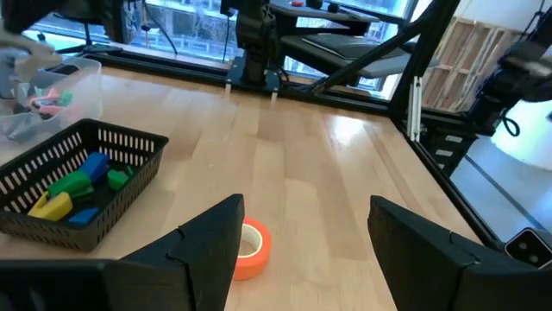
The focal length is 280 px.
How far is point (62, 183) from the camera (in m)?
0.299
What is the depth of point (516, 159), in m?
2.841
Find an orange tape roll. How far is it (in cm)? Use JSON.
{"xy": [252, 263], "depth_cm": 26.9}
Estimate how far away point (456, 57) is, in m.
3.210
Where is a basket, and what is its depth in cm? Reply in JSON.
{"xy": [133, 147], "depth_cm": 35.5}
